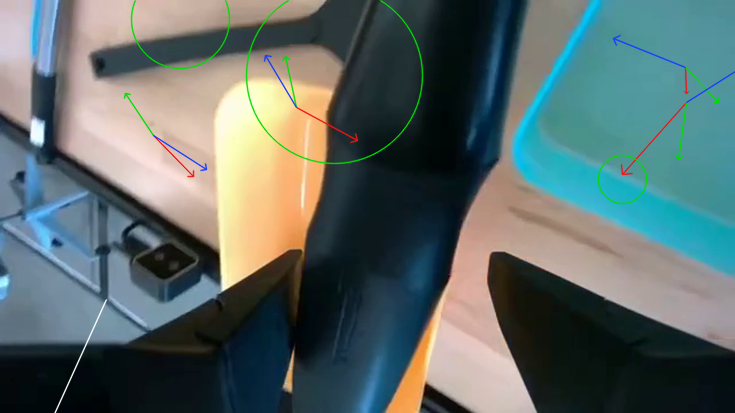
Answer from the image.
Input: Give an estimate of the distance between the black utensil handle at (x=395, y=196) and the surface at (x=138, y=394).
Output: about 54 mm
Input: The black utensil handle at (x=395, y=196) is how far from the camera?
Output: about 79 mm
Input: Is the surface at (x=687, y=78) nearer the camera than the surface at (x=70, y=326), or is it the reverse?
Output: the surface at (x=687, y=78)
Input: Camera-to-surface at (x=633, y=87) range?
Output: about 191 mm
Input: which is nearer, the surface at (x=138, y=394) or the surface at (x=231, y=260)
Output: the surface at (x=138, y=394)
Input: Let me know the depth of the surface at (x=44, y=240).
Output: about 2111 mm
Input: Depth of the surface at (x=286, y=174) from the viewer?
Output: about 271 mm
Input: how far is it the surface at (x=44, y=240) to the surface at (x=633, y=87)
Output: about 2772 mm
